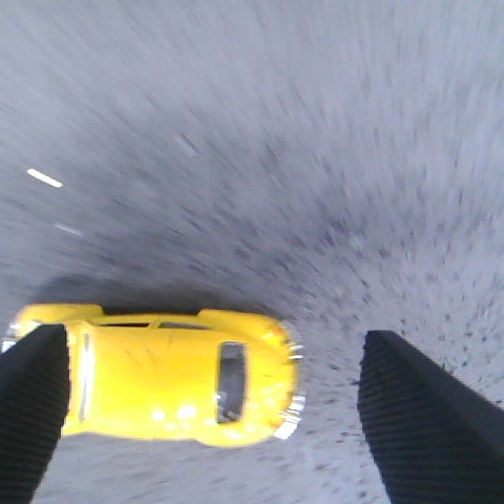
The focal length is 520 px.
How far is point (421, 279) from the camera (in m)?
0.192
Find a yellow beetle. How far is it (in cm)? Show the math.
Position in the image: (207, 377)
Opposite edges: (150, 439), (155, 313)
Apparent size = √((155 - 150)² + (439 - 313)²) = 126 px
True size ≈ 4.2 cm
Depth = focal length · true size / apparent size = 520 · 4.2 / 126 = 17.3 cm
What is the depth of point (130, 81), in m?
0.213
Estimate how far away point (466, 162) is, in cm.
19.4
